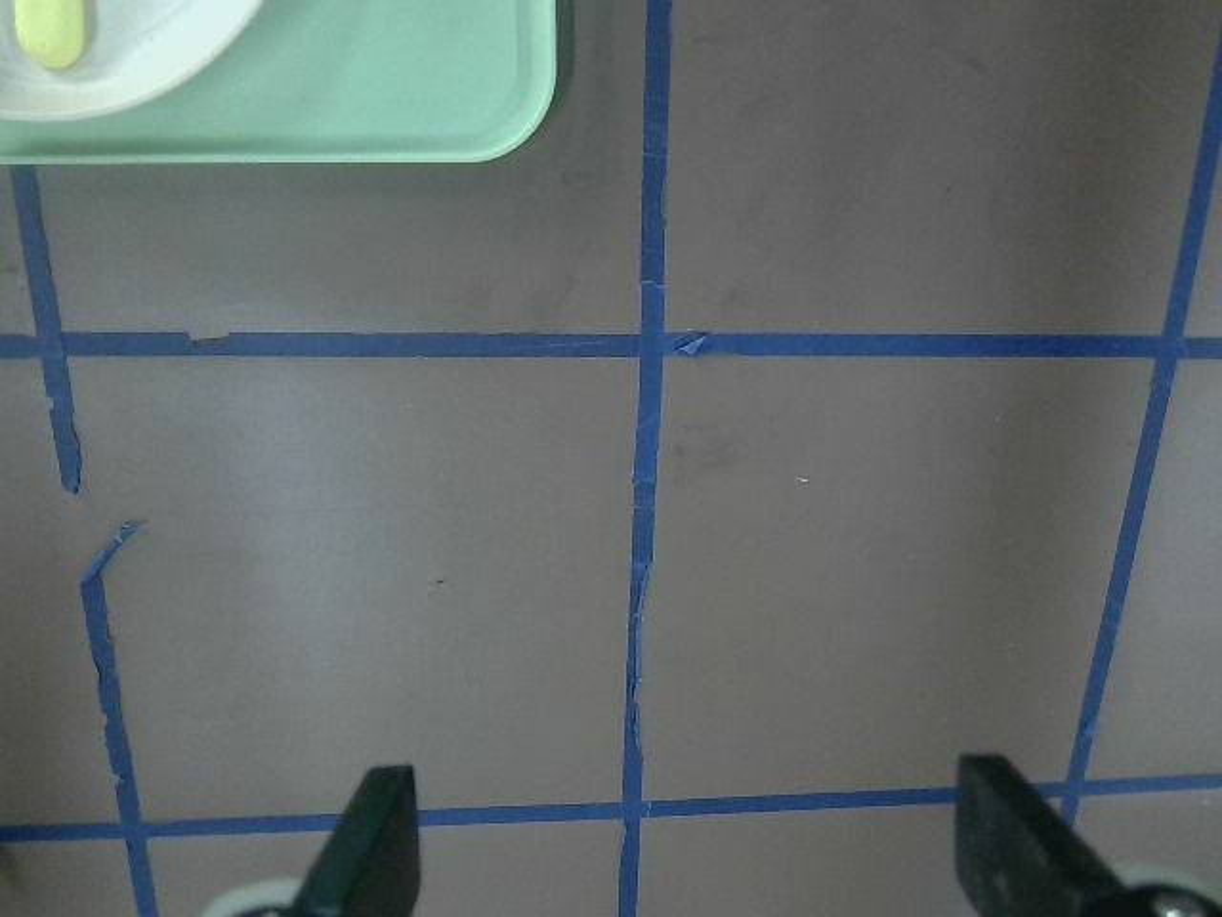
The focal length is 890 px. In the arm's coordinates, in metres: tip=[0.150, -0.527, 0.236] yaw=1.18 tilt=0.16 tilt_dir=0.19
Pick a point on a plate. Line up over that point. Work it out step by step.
Plate: at (146, 46)
Going straight down, the gripper lands at: (596, 465)
Error right in the image ~ -0.161 m
Error up in the image ~ 0.168 m
Image right, in the arm's axes = (cos(yaw), sin(yaw)) = (cos(1.18), sin(1.18)) = (0.381, 0.925)
Image up, in the arm's axes = (-sin(yaw), cos(yaw)) = (-0.925, 0.381)
Move = error right * image right + error up * image up = -0.161 * (0.381, 0.925) + 0.168 * (-0.925, 0.381) = (-0.217, -0.085) m
Goal = tip + move = (0.150, -0.527) + (-0.217, -0.085) = (-0.067, -0.612) m
Length of the move = sqrt((-0.217)**2 + (-0.085)**2) = 0.233 m
Lined up before the move (within 0.02 m)? 0.233 >= 0.02, so no
